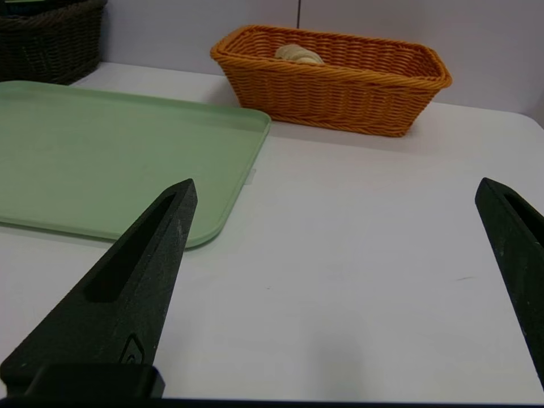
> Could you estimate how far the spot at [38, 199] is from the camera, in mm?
339 mm
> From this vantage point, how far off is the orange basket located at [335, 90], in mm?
437 mm
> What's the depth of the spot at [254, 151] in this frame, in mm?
426 mm
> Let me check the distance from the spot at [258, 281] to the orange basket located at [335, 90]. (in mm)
269 mm
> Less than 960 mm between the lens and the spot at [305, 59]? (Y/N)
Y
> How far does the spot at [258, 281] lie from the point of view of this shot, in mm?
271 mm
